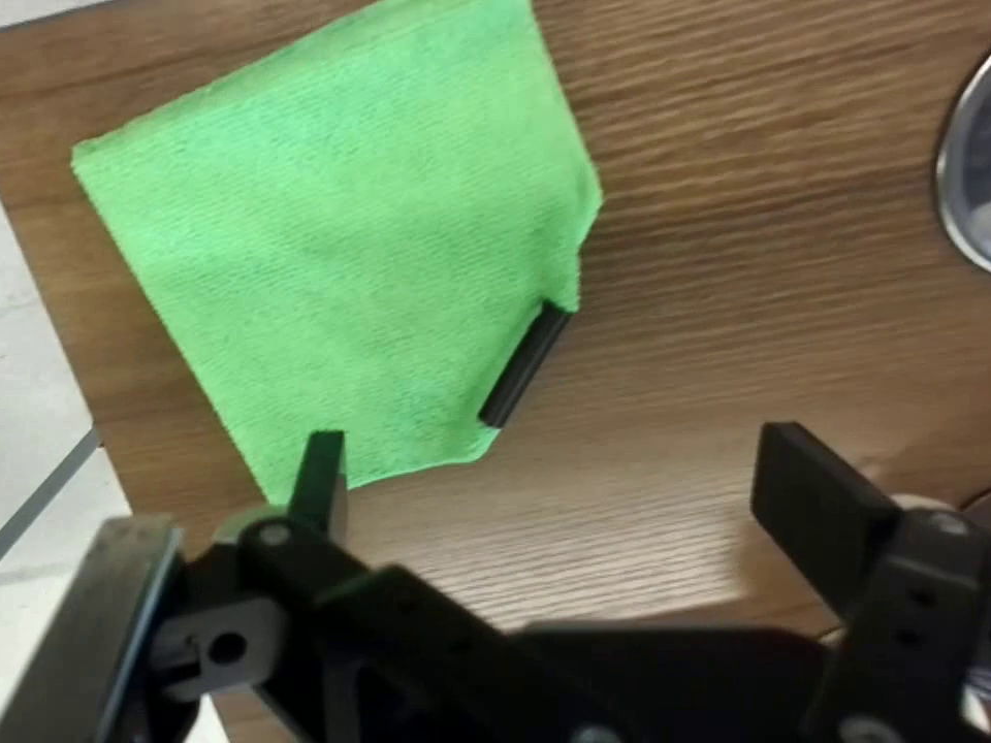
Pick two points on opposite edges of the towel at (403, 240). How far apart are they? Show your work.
True size ≈ 16.1 cm
Endpoints: (179, 348), (587, 153)
Size in the image = √((587 - 179)² + (348 - 153)²) = 452 px
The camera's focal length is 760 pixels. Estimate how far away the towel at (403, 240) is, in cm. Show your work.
Distance = focal length × true size / size in the image = 760 × 16.1 / 452 = 27.1 cm
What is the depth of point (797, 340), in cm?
28.6
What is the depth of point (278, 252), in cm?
26.9
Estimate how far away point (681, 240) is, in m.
0.272
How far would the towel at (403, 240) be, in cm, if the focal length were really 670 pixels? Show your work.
Distance = focal length × true size / size in the image = 670 × 16.1 / 452 = 23.9 cm
